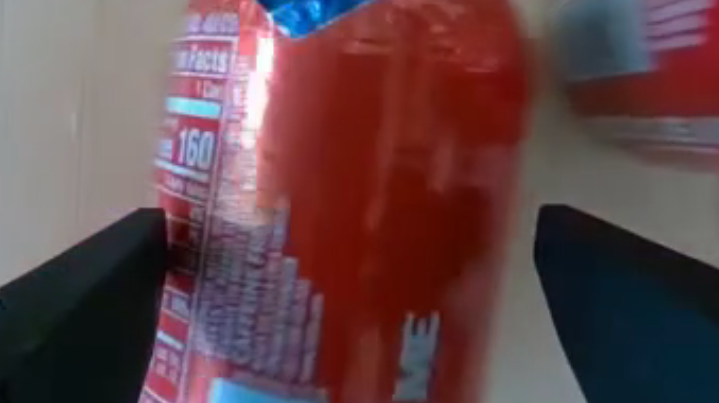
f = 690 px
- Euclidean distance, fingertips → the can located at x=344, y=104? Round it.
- 1 inch
